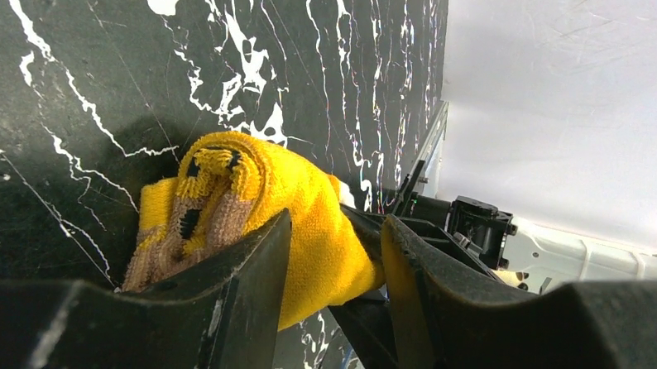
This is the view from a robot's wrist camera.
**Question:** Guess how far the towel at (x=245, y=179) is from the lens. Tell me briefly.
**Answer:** Depth: 118 mm.

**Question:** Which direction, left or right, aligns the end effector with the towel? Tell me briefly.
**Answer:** Hmm, left.

